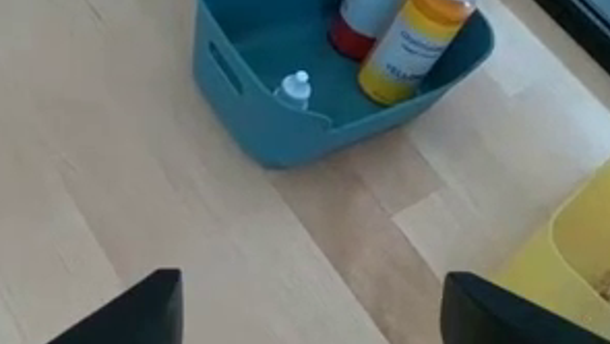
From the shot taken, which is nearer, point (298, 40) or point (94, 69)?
point (94, 69)

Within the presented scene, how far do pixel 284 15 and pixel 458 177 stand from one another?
13.7cm

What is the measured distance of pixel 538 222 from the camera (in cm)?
39.4

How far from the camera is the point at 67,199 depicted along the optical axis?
0.991 ft

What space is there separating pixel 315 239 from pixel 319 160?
0.161 feet

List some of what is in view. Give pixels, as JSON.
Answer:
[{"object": "grey tray", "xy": [282, 65]}]

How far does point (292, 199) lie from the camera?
0.344 meters

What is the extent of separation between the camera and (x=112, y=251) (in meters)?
0.296

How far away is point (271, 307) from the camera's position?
1.005ft

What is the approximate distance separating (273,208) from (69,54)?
0.135 m

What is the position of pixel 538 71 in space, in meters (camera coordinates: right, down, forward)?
(0.159, -0.069, 0.474)

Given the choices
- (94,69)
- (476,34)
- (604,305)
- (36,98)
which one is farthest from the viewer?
(476,34)

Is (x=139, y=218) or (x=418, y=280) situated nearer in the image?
(x=139, y=218)

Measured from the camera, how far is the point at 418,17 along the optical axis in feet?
1.156

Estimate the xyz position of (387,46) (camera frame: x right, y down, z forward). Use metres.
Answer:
(0.044, -0.068, 0.374)

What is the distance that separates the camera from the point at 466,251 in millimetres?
363

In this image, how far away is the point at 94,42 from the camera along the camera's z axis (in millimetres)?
359

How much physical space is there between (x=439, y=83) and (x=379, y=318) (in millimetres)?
143
